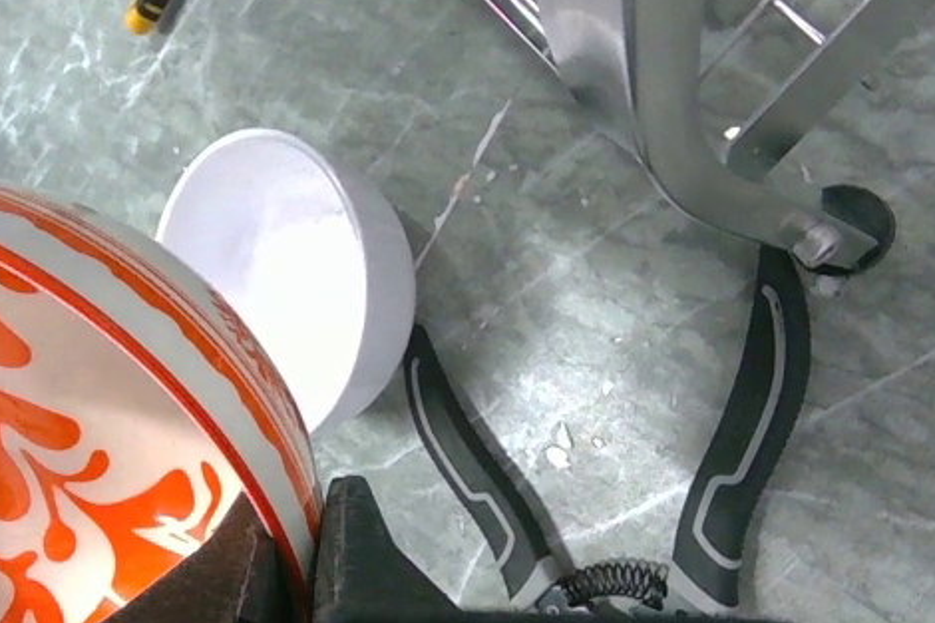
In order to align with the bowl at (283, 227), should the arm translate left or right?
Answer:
Left.
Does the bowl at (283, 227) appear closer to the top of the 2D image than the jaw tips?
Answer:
Yes.
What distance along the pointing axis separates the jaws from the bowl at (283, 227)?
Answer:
Looks like 17.7 cm.
